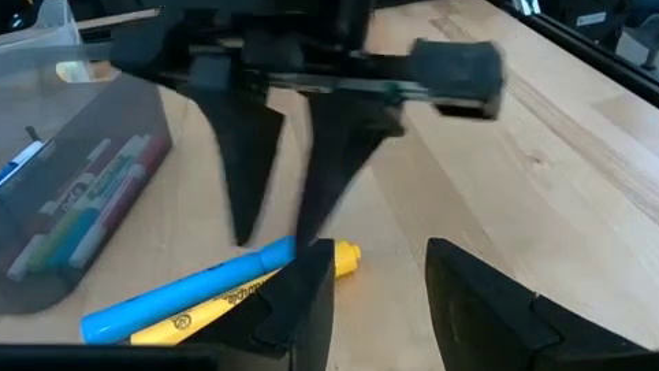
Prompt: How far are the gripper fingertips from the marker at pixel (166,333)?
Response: 14.9cm

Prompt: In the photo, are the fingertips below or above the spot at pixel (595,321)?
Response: above

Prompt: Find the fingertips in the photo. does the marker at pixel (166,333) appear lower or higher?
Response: lower

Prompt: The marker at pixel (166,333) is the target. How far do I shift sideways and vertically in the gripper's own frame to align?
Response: 9.5cm to the left / 8.5cm down

